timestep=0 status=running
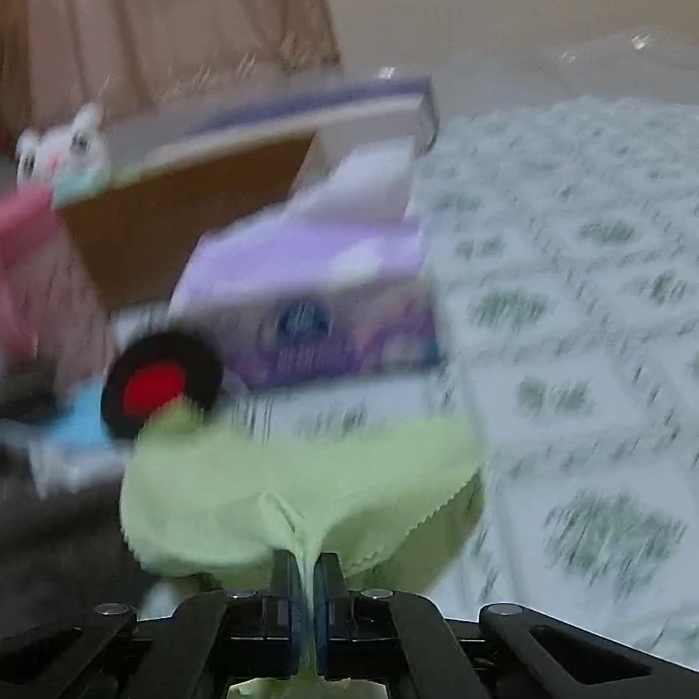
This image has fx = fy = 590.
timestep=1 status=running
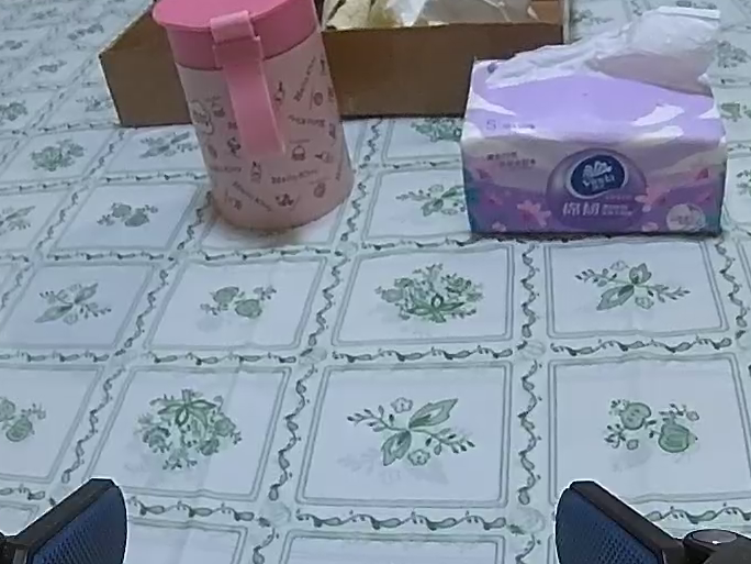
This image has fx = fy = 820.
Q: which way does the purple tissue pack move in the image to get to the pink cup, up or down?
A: Up
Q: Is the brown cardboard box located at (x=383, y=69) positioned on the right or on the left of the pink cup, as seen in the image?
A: Right
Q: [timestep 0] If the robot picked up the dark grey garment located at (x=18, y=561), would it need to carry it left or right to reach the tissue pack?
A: Right
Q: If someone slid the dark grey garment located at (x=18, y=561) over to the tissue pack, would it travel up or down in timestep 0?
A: Up
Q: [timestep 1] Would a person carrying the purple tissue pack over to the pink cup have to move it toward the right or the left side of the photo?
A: Left
